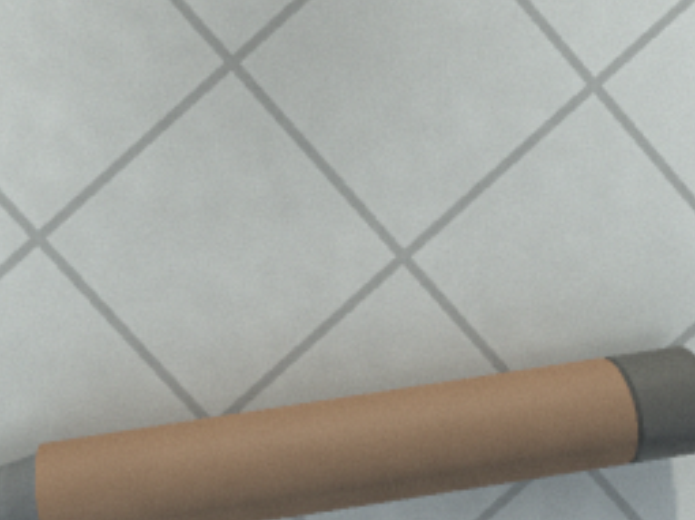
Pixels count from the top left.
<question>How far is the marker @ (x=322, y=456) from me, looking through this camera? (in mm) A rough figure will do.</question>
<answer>The marker @ (x=322, y=456) appears at a camera distance of 135 mm.</answer>
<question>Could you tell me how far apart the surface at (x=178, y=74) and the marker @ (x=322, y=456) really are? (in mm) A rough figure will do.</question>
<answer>The distance separating the surface at (x=178, y=74) and the marker @ (x=322, y=456) is roughly 66 mm.</answer>
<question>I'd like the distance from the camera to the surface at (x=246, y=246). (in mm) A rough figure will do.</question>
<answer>The surface at (x=246, y=246) sits 149 mm from the camera.</answer>
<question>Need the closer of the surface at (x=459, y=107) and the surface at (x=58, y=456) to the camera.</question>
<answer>For the surface at (x=459, y=107) versus the surface at (x=58, y=456), closer to the camera is the surface at (x=58, y=456).</answer>
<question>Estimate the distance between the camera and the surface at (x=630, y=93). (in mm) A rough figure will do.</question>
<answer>The distance between the lens and the surface at (x=630, y=93) is 159 mm.</answer>
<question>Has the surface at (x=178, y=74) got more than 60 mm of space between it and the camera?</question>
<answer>Yes</answer>
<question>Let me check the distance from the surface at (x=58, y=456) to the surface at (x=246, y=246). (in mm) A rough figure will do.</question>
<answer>Taking depth into account, the surface at (x=58, y=456) and the surface at (x=246, y=246) are 46 mm apart.</answer>
